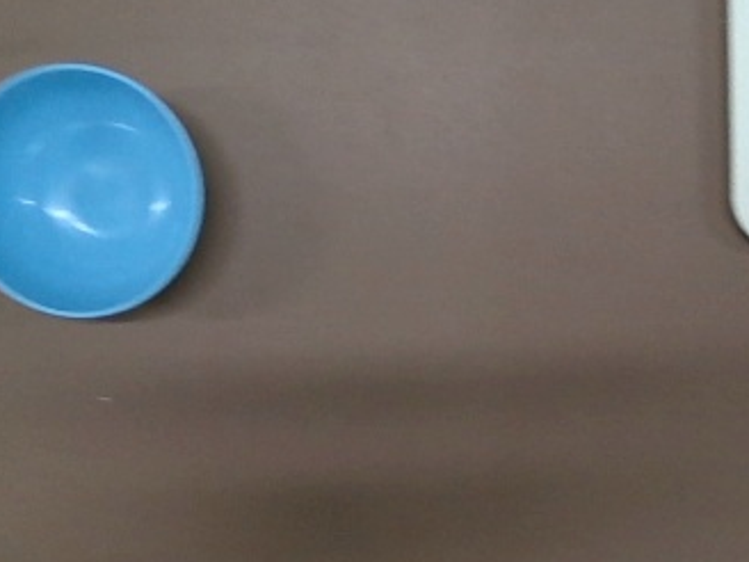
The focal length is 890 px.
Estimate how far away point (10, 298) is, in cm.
52.9
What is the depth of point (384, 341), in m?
0.532
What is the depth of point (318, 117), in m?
0.515
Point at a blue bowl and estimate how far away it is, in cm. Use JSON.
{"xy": [76, 186], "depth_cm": 50.8}
